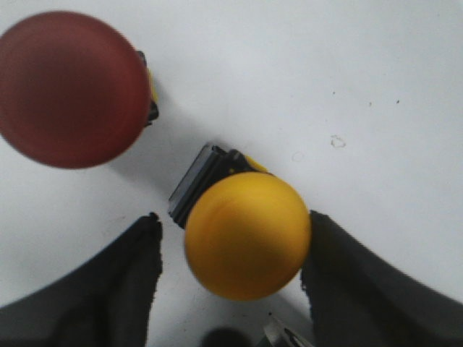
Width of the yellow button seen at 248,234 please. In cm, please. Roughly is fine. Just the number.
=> 4
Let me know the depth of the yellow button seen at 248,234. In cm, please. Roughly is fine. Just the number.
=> 10
